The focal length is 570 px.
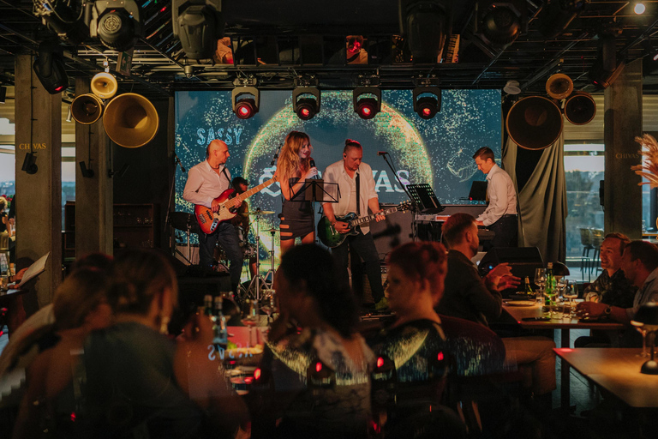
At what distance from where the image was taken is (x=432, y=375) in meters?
2.12

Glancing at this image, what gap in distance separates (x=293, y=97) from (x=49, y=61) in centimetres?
338

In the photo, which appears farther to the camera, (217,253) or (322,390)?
(217,253)

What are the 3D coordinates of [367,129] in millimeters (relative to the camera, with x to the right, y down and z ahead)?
(716, -1644, 10508)

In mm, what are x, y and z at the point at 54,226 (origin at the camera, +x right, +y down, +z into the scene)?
(-3598, 95, 7496)

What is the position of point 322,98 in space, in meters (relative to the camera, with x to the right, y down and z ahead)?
(-0.12, -2.23, 10.53)

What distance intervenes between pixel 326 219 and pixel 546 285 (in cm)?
350

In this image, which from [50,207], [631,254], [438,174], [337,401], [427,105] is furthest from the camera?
[438,174]

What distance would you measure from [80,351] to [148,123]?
624 cm

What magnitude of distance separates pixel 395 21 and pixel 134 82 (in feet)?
16.1

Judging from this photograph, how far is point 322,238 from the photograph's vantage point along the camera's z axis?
715 cm

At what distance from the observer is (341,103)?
10531 mm

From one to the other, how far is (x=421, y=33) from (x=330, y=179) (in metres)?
3.02

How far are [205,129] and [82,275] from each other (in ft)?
28.8

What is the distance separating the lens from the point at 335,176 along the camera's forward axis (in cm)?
738

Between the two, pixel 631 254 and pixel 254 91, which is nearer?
pixel 631 254

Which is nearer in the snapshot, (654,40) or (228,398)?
(228,398)

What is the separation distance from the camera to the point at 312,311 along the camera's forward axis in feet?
6.87

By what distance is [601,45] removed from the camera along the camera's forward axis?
688 centimetres

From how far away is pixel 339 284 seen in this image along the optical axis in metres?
2.14

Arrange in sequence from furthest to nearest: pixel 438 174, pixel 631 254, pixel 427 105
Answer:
pixel 438 174
pixel 427 105
pixel 631 254

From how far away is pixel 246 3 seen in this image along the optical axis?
23.4ft

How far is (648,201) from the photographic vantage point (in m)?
11.9
